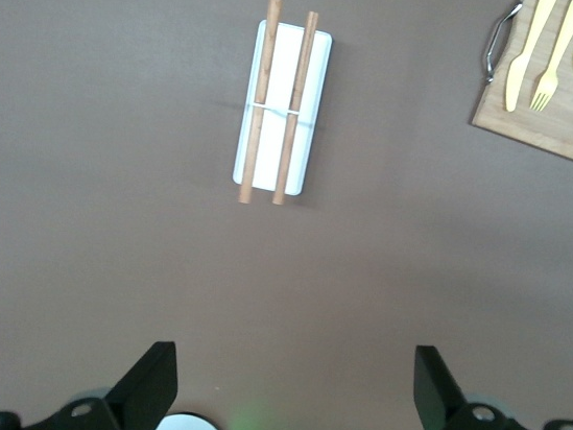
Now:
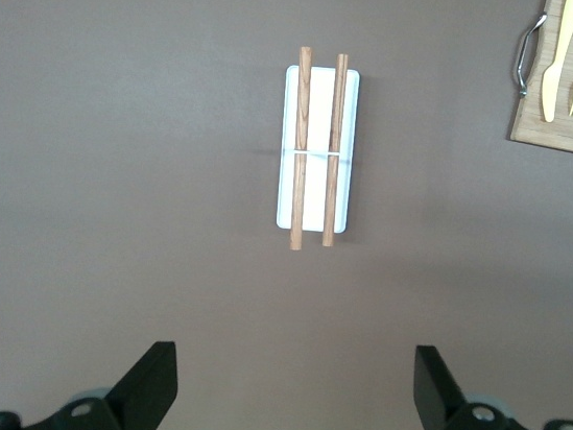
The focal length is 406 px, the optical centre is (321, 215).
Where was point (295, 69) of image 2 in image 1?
[265, 22]
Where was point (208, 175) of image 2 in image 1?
[169, 121]
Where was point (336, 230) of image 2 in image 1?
[290, 191]
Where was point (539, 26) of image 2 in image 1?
[513, 15]
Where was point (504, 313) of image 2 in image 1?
[444, 292]
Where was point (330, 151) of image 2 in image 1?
[290, 110]
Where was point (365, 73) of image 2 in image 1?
[338, 38]
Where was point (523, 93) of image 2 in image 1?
[489, 79]
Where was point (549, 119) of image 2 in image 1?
[510, 109]
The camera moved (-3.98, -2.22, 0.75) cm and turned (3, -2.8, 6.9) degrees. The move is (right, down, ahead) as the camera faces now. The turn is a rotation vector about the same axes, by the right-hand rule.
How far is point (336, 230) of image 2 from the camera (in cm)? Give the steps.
Match in image 1: (290, 191)
Lens distortion: small
With the camera's turn undone = (290, 191) rotated by (-3, 2.8, -6.9) degrees = (309, 215)
Parallax in x = 309 - 336 = -27 px
Pixels from centre = 309 - 321 = -12 px
Depth = (focal length · move right - pixels from centre · move ahead) / parallax = (406 · (-3.98) - (-12) · 0.75) / (-27) = (-1615.88 - (-9)) / (-27) = -1606.88 / (-27) = 59.5 cm
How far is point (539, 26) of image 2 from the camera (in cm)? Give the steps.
Match in image 1: (513, 15)
Lens distortion: small
With the camera's turn undone = (513, 15) rotated by (-3, 2.8, -6.9) degrees = (508, 14)
Parallax in x = 508 - 539 = -31 px
Pixels from centre = 508 - 321 = 187 px
Depth = (focal length · move right - pixels from centre · move ahead) / parallax = (406 · (-3.98) - 187 · 0.75) / (-31) = (-1615.88 - 140.25) / (-31) = -1756.13 / (-31) = 56.6 cm
